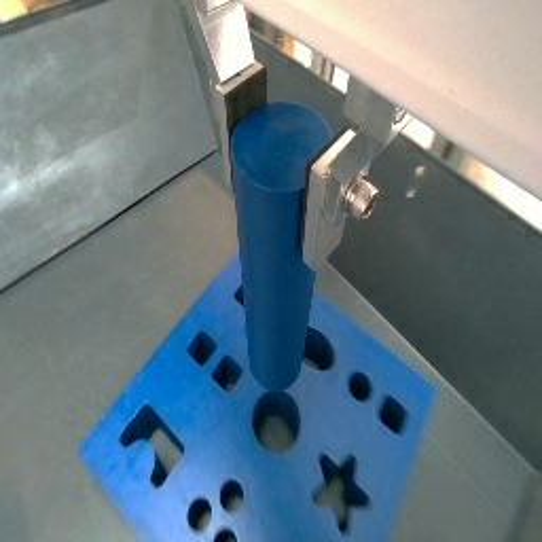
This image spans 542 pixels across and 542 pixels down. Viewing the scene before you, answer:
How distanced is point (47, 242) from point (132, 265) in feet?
0.363

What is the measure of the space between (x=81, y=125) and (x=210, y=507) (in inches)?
15.72

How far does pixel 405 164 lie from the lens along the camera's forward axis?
1.102 feet

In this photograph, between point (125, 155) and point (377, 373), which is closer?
point (377, 373)

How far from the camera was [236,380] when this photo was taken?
335mm

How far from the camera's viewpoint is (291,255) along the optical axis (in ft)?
0.457

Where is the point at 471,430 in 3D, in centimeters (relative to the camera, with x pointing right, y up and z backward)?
(21.5, -12.5, -34.1)

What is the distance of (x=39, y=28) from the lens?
0.425 meters

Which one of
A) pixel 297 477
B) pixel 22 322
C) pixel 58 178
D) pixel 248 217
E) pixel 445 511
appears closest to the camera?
pixel 248 217

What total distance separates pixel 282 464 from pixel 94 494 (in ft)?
0.587

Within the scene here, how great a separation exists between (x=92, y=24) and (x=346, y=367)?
1.559 ft

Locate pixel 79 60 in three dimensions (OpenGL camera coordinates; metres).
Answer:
(-0.252, 0.215, -0.445)

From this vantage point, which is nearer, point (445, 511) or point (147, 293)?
point (445, 511)

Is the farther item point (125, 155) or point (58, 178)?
point (125, 155)

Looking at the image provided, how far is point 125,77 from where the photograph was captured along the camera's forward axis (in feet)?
1.554

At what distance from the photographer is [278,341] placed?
0.182 meters

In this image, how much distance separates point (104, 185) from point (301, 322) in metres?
0.385

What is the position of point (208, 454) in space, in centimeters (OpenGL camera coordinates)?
(-4.7, -11.5, -27.6)

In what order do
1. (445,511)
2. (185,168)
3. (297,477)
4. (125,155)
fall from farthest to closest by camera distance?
(185,168) > (125,155) > (445,511) > (297,477)

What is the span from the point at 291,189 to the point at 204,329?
235 mm

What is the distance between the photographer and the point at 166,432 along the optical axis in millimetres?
314

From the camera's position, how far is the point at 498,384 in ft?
1.072

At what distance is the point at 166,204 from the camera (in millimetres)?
483
